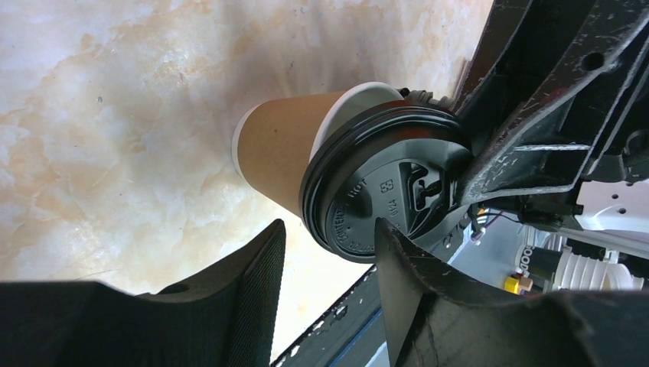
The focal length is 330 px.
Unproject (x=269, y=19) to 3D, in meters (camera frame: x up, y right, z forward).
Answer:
(0.108, -0.040, 0.217)

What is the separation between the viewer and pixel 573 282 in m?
0.75

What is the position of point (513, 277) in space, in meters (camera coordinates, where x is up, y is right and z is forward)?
(-0.245, 0.479, 0.858)

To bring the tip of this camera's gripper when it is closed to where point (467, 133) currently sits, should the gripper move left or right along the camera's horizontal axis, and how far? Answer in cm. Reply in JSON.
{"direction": "right", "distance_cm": 6.7}

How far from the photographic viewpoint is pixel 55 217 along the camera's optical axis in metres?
0.16

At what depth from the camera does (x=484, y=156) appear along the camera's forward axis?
0.466ft

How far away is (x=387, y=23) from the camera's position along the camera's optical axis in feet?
0.99

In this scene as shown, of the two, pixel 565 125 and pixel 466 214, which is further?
pixel 466 214

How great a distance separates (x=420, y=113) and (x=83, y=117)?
0.520ft

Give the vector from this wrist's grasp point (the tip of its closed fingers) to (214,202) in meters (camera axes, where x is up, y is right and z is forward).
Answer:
(0.007, -0.076, 0.067)

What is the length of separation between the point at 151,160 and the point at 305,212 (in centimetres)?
9.8

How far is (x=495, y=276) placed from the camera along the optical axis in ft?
2.47

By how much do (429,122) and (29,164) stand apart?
0.18 m

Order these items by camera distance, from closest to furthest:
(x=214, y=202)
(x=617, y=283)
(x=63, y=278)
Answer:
(x=63, y=278) → (x=214, y=202) → (x=617, y=283)

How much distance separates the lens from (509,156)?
5.84 inches

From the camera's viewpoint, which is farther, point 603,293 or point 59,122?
point 59,122

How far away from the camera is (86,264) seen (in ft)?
0.56

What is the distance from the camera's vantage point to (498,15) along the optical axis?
0.17 meters

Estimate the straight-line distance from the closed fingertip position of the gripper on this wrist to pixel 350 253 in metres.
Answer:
0.02

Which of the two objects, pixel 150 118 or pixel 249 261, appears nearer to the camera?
pixel 249 261

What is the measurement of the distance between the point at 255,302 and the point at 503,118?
16.5 centimetres

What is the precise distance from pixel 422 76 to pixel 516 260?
0.70 m

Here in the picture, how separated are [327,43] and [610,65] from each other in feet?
0.58

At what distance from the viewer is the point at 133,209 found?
0.595ft

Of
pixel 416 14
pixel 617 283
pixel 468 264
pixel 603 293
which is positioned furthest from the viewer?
pixel 617 283

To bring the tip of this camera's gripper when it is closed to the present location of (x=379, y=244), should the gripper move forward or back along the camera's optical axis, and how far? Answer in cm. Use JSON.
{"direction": "back", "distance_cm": 2.2}

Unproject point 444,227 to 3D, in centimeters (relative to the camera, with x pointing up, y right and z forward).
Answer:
(-2.4, 6.1, 17.8)
